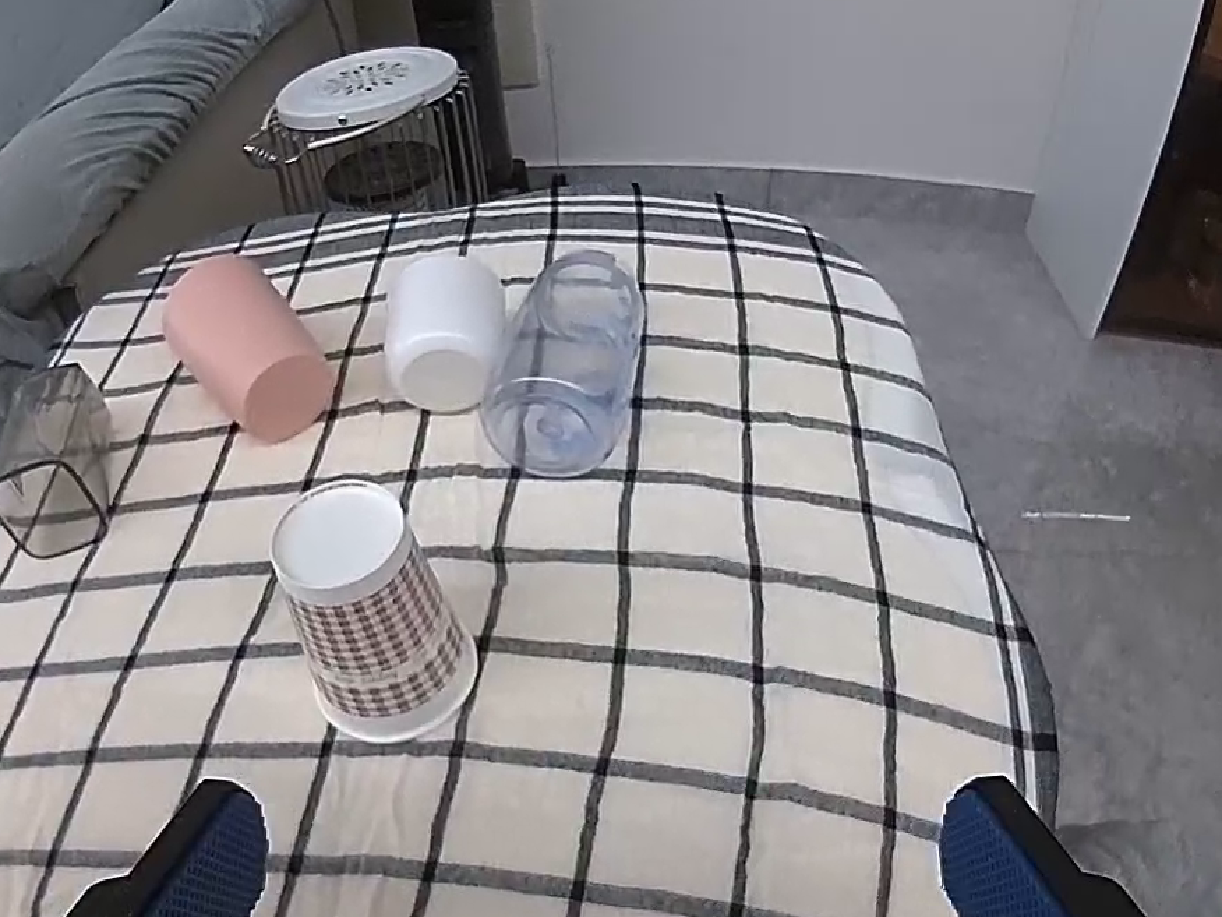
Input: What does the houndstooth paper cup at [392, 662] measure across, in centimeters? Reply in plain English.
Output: roughly 5.7 centimetres
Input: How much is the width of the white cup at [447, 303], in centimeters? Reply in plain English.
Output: 6.2 centimetres wide.
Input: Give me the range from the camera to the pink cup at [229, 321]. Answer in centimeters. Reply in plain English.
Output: 43.3 centimetres, roughly.
